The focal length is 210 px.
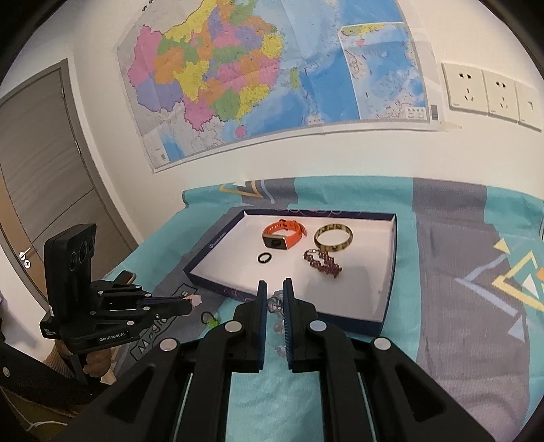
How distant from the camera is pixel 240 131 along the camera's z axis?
0.458m

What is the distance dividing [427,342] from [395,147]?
1.080ft

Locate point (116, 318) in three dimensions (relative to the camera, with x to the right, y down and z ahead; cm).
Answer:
(-14.6, 7.7, 14.1)

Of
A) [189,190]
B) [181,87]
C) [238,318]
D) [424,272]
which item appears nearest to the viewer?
[238,318]

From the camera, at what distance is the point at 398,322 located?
0.181 meters

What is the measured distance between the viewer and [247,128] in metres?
0.445

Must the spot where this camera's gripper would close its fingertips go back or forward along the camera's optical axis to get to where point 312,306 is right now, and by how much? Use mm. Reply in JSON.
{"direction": "back", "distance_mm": 33}

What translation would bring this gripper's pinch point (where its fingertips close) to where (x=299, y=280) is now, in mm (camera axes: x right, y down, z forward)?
(35, 25, 149)

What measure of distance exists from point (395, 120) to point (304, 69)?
7.63 inches

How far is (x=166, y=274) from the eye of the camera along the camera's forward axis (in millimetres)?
378

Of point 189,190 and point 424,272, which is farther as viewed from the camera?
point 189,190

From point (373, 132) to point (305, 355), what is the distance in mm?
389

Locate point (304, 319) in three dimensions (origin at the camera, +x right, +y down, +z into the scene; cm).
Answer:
(1.4, 3.7, 8.6)

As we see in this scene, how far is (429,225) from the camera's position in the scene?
0.265 m

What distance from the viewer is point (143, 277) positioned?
392 mm

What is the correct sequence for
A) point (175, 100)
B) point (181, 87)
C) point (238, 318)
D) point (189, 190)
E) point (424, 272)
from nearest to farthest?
1. point (238, 318)
2. point (424, 272)
3. point (181, 87)
4. point (175, 100)
5. point (189, 190)

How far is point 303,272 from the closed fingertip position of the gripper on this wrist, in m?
0.164

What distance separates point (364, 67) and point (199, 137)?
1.536 feet

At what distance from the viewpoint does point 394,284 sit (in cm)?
22.2

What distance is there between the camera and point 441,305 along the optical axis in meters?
0.170

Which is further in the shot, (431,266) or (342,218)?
(342,218)

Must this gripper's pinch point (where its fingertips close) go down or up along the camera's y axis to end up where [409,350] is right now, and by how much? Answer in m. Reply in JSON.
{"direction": "down", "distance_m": 0.078}

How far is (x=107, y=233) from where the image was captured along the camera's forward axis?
113.4 centimetres

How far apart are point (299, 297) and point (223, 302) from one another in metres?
0.111

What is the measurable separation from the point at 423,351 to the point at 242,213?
0.397 m

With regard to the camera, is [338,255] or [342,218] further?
[342,218]

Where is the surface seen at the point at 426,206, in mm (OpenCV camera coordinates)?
(300, -55, 323)
